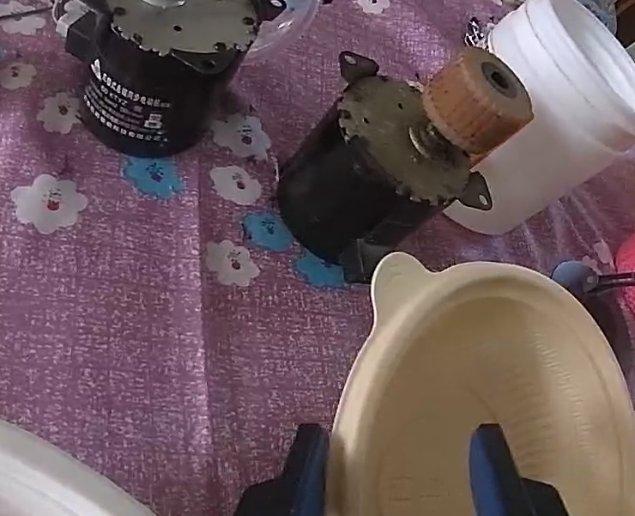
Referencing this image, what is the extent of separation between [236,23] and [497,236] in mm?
174

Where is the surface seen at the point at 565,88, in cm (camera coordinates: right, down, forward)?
(9.6, -7.0, 18.5)

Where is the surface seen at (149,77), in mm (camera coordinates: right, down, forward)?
(-56, -59, 159)

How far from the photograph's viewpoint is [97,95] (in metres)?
0.172

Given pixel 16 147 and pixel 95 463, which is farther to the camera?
pixel 16 147

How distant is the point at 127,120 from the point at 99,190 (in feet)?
0.086

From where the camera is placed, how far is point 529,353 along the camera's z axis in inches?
6.86

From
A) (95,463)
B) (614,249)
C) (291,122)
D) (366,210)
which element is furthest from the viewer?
(614,249)

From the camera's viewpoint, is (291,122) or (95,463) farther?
(291,122)

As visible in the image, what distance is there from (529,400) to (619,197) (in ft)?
0.905

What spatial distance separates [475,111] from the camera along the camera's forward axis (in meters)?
0.159

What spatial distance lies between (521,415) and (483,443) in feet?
0.257

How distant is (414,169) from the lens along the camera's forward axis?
0.584ft

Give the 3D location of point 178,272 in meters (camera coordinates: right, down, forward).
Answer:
(-0.048, 0.004, 0.178)

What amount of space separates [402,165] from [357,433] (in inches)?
3.71

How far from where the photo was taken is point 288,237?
207 millimetres

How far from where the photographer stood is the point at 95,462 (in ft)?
0.446

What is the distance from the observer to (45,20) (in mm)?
195

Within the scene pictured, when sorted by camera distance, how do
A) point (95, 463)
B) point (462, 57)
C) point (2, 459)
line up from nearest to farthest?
point (2, 459), point (95, 463), point (462, 57)

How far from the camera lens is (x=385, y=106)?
187 mm

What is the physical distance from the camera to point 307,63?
0.839 ft

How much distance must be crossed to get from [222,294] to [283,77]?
0.387ft

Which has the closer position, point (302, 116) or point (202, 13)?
point (202, 13)
